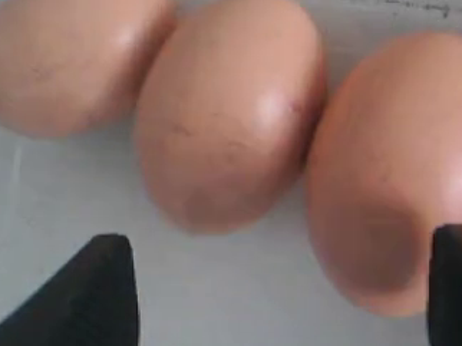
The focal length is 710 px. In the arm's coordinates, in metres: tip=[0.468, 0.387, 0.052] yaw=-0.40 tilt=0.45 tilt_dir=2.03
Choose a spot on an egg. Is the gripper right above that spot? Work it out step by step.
Egg: at (415, 145)
Going straight down, the gripper lands at: (319, 245)
Gap right in the image ~ 0.020 m
Gap up in the image ~ 0.022 m
Image right, in the arm's axes = (cos(yaw), sin(yaw)) = (cos(-0.40), sin(-0.40)) = (0.921, -0.389)
Image up, in the arm's axes = (-sin(yaw), cos(yaw)) = (0.389, 0.921)
Move = gap right * image right + gap up * image up = 0.020 * (0.921, -0.389) + 0.022 * (0.389, 0.921) = (0.027, 0.012) m
Target = tip + move = (0.468, 0.387) + (0.027, 0.012) = (0.495, 0.399) m
Distance to move = sqrt(0.027**2 + 0.012**2) = 0.030 m
Lined up (within 0.02 m)? 0.030 >= 0.02, so no
